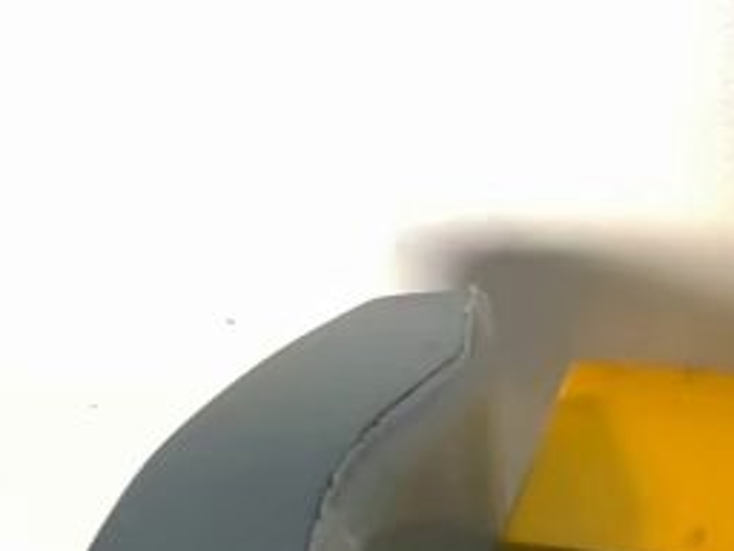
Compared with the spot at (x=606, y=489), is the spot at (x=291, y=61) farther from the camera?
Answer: Yes
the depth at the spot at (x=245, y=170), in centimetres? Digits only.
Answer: 15.7
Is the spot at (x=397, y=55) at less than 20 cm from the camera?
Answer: Yes
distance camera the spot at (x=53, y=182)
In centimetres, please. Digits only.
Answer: 17.0
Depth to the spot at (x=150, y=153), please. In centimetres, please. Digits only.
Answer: 16.2
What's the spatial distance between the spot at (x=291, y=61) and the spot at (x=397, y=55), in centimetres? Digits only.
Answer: 1.4
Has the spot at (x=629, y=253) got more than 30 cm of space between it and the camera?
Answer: No
